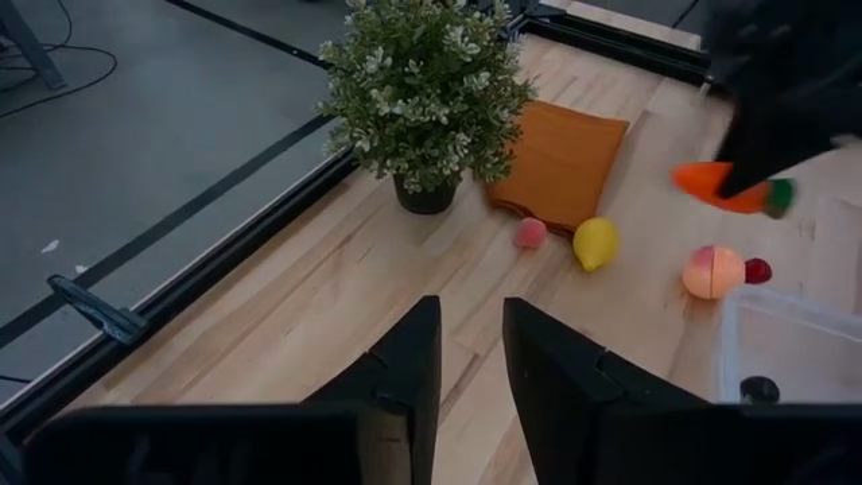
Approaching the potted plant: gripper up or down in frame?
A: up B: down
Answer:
A
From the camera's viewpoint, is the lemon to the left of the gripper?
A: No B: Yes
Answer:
A
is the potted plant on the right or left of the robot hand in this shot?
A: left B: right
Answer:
A
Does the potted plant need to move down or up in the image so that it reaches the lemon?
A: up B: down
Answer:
B
